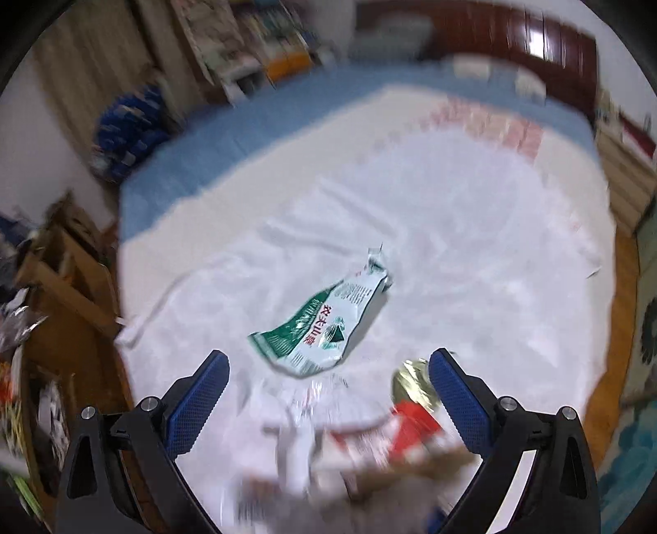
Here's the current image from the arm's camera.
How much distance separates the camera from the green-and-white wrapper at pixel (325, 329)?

Approximately 0.271 m

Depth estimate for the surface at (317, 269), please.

Approximately 0.318 m

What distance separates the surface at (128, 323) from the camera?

Approximately 0.329 m

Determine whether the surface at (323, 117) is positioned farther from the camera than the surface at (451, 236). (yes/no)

Yes

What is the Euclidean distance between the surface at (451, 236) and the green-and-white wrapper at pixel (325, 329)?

Approximately 0.199 m

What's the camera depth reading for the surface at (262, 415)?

Approximately 0.222 m

